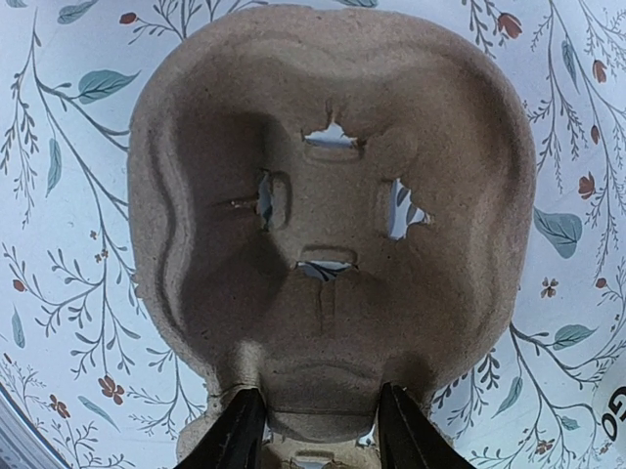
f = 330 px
Give me the depth of the surface at [289, 362]. Roughly is fine.
Approx. 0.09 m.
Estimate depth: the carrier at [323, 225]. Roughly is fine.
Approx. 0.12 m.
Tell me the distance between the carrier at [323, 225] and the surface at [57, 380]. Roughly is fine.
Approx. 0.18 m.
In this picture, how far from the camera is the surface at [183, 270]? Roughly is fine.
Approx. 0.08 m.
Depth-wise, how much farther is the surface at [468, 30] than the surface at [528, 156]? Roughly is fine.
Approx. 0.03 m.
